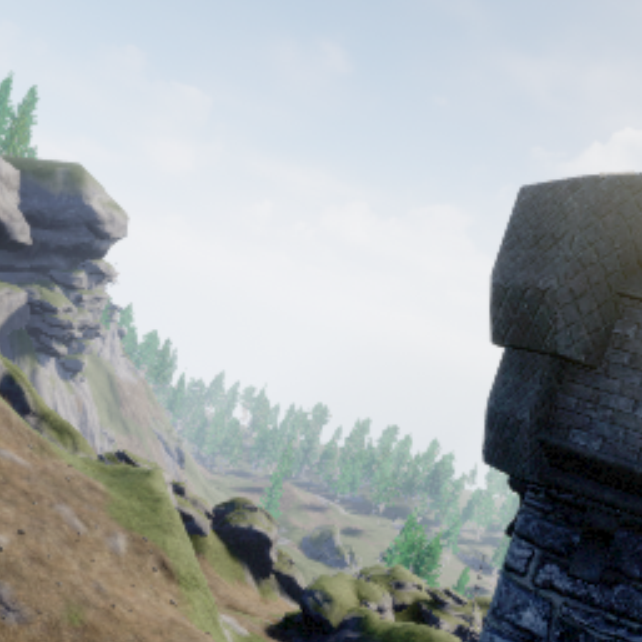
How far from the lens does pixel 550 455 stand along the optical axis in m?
8.05

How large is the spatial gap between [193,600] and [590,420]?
33418 mm

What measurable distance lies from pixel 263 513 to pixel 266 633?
2149 centimetres

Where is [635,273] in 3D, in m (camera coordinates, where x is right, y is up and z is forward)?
(3.27, 0.47, 7.99)

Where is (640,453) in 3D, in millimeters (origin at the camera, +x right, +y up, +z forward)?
(3220, -1342, 7623)

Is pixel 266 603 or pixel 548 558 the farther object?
pixel 266 603

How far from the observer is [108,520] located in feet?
128

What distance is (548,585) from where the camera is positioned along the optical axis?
27.0 feet

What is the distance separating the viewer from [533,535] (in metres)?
8.43

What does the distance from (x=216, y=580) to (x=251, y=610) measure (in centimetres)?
466

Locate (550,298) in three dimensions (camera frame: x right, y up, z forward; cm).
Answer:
(232, 20, 781)

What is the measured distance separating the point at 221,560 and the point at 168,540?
21.4 m

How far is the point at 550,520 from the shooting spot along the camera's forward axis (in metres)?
8.34

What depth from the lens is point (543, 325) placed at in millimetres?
7958

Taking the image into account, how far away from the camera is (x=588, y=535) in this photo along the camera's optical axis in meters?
8.02

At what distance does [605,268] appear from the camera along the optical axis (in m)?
7.87

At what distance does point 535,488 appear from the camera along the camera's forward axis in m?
8.57

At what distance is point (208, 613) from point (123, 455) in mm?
14939

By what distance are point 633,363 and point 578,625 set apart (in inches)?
112

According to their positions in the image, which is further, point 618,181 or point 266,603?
point 266,603
